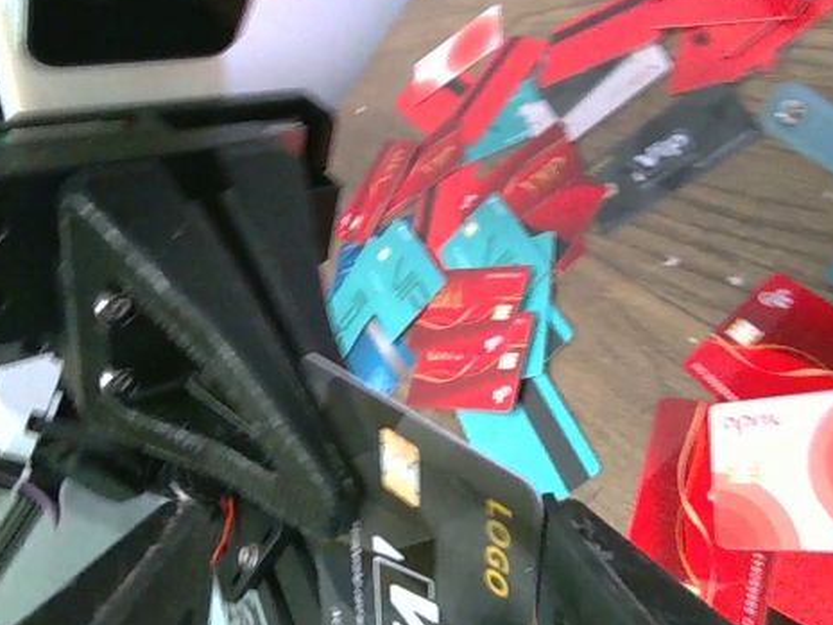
[request] To tow the dark card at (704, 126) further from the centre of the photo, which side of it should the rope be tied to, left or right?
A: left B: right
[reply] B: right
[request] If each object's y is its pixel distance from the top edge of the image, which is nearer zero, the dark card at (704, 126) or the red card at (468, 373)?
A: the red card B: the dark card
[reply] B: the dark card
[request] To slide the dark card at (704, 126) toward the red card at (468, 373), which way should I push it, right or left, from the camera's view?
A: right B: left
[reply] B: left
[request] In a sideways sweep starting at the far right edge of the camera view, does the gripper line up with the red card at (468, 373) after or before its current spot?
A: after B: before
[reply] B: before
